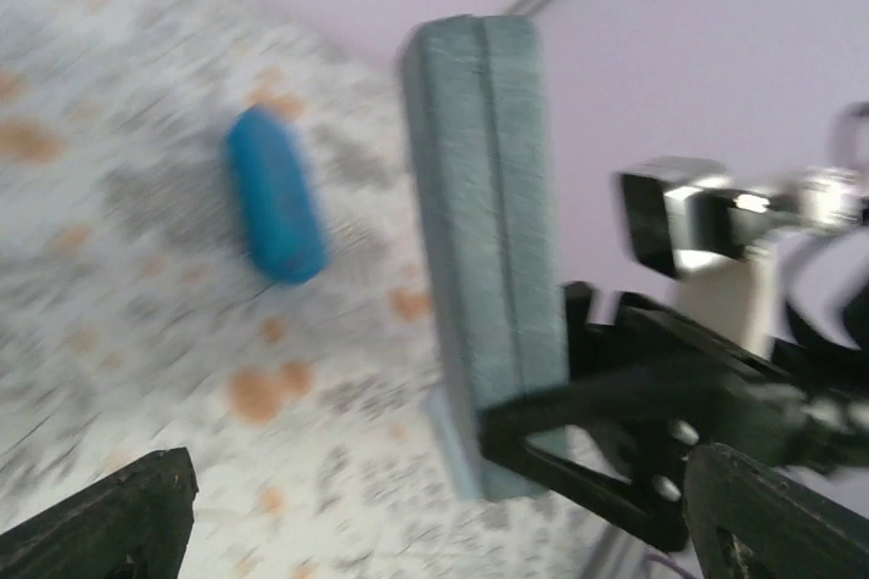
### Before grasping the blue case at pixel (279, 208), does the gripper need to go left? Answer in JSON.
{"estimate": true}

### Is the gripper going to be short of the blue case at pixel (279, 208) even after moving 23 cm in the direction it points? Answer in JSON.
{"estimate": true}

